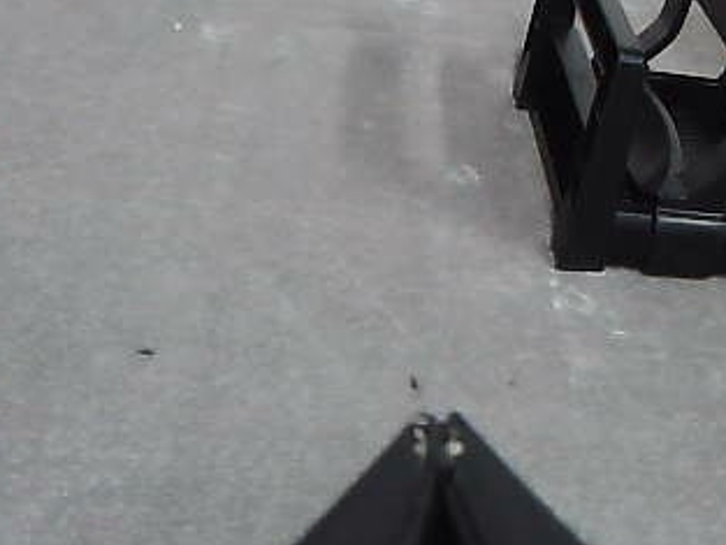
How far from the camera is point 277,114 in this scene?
39.0cm

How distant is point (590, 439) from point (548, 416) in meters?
0.013

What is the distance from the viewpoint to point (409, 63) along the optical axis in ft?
1.428

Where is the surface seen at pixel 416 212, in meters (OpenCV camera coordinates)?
(0.018, -0.020, 0.355)

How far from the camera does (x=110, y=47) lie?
1.353 feet

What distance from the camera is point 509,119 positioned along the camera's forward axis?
41.0cm

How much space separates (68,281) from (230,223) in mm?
55

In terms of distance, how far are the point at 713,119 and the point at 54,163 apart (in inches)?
9.50

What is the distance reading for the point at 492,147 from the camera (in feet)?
1.289

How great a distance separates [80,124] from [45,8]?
8.7cm

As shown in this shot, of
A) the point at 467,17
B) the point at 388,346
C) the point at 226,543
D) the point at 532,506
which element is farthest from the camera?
the point at 467,17

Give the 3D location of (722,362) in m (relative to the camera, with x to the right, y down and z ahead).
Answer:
(0.109, 0.028, 0.314)

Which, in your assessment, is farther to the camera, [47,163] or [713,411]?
[47,163]

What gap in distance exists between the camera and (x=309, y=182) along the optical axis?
0.360 metres

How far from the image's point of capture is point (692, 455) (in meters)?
0.284

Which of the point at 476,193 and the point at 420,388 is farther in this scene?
the point at 476,193

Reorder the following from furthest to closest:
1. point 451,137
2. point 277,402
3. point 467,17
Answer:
point 467,17, point 451,137, point 277,402

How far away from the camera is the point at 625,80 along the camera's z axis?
299 mm

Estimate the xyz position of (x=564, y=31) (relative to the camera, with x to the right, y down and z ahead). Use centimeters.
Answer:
(7.4, -8.9, 37.9)

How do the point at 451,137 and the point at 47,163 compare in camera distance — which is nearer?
the point at 47,163

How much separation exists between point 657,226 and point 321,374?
12.2 cm

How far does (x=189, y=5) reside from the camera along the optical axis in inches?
17.63

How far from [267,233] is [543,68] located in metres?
0.136
